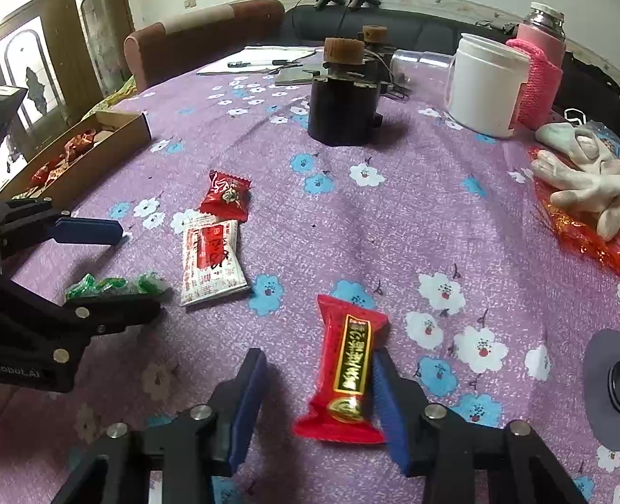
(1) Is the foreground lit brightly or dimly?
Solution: The foreground is rather dim, with brighter light toward the back of the table.
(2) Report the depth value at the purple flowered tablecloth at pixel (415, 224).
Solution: 17.4 centimeters.
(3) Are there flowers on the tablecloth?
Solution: Yes, blue and white ones.
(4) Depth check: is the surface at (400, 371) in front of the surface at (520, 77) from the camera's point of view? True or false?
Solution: True.
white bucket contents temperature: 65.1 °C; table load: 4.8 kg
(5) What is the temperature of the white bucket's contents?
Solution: The white bucket's contents are at 65.1 °C.
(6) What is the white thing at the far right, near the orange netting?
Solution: A work glove.
